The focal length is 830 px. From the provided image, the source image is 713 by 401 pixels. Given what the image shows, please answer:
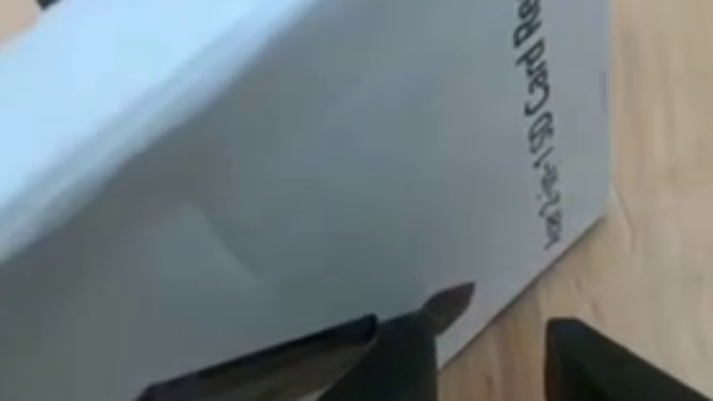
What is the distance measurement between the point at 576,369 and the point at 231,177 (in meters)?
0.04

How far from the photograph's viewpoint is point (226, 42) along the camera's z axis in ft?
0.22

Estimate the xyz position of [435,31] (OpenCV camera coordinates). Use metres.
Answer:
(0.008, -0.016, 0.081)

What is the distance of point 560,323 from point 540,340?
0.095ft

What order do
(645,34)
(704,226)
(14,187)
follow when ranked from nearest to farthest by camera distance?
(14,187) → (704,226) → (645,34)

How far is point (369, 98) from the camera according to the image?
80 millimetres

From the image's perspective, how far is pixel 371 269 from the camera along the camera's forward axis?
9.8cm

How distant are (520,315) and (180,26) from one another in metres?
0.08

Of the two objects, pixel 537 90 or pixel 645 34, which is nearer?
pixel 537 90

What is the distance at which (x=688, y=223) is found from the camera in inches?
5.26

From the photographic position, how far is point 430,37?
0.266ft

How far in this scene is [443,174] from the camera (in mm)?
97

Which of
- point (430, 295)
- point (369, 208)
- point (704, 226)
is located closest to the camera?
point (369, 208)

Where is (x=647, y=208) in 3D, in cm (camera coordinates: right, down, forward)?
(4.9, 0.1, 13.7)

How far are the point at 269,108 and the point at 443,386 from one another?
7.2 centimetres

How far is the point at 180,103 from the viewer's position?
0.07 m

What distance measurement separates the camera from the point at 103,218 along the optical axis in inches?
2.67

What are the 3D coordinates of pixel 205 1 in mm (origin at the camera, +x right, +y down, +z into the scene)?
(-12, -16, 70)

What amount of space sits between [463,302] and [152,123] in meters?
0.07

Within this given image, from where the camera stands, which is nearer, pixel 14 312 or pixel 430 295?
pixel 14 312

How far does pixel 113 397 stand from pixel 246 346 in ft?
0.05

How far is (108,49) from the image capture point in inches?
2.73
